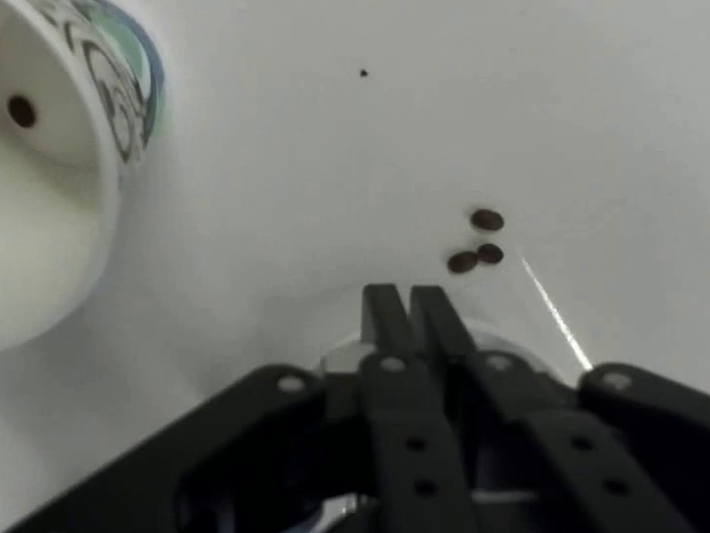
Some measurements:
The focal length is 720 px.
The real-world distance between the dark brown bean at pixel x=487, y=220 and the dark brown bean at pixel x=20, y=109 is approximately 16.6 cm.
